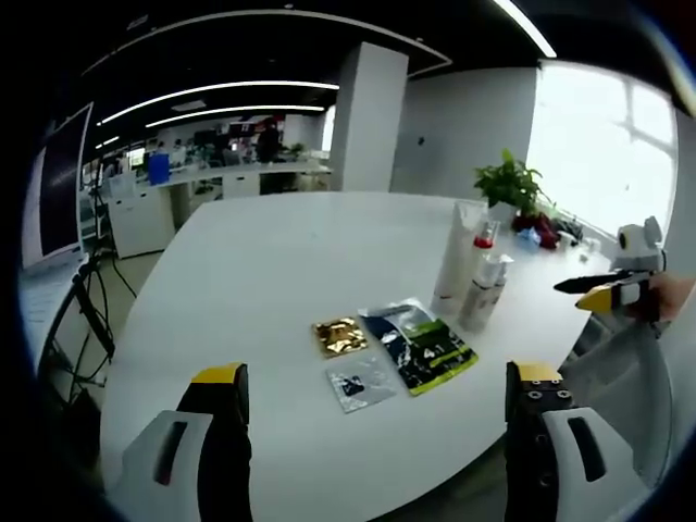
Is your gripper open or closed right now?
Open

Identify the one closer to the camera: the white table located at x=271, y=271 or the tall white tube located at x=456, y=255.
tall white tube

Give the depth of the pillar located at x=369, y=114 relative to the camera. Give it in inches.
92.9

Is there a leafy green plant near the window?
Yes, there is.

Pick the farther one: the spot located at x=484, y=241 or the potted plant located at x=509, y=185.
potted plant

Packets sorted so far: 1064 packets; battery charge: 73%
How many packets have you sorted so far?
I have sorted 1064 packets so far.

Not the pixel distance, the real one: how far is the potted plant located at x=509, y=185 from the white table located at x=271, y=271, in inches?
38.9

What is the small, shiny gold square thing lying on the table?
A gold foil packet

